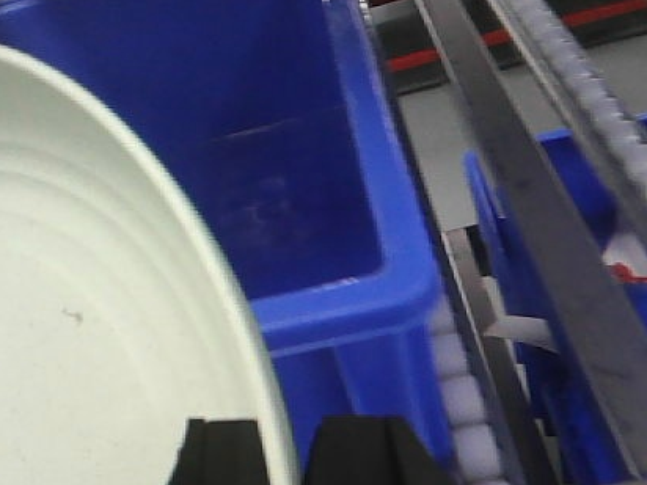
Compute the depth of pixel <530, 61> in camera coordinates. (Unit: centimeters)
75.4
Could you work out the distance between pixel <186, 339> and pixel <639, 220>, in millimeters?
468
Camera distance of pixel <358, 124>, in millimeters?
370
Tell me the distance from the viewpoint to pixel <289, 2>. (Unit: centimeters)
67.9
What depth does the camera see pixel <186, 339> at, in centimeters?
15.1
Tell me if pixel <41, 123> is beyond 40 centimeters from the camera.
no
